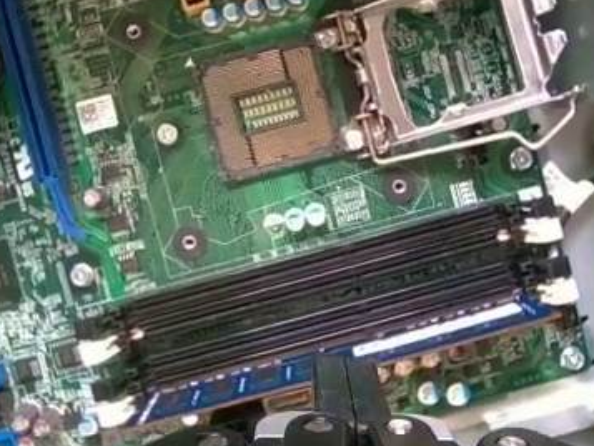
Question: What's the depth of the motherboard at 167,69 in this frame?
(A) 22.6 cm
(B) 12.0 cm
(C) 3.4 cm
(D) 6.4 cm
Answer: A

Question: Looking at the picture, what's the actual width of the chip socket at 267,102?
(A) 2.3 cm
(B) 4.0 cm
Answer: B

Question: Find the depth of the chip socket at 267,102.
(A) 22.5 cm
(B) 6.1 cm
(C) 11.7 cm
Answer: A

